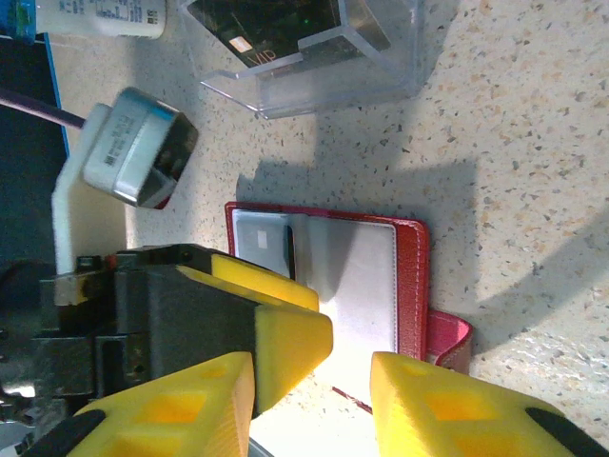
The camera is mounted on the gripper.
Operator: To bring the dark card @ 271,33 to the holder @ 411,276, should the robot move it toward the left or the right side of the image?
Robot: right
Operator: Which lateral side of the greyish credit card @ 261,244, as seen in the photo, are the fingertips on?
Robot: right
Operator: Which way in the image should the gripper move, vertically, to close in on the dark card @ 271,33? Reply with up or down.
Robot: up
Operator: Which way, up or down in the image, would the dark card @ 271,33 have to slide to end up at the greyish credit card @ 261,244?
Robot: down
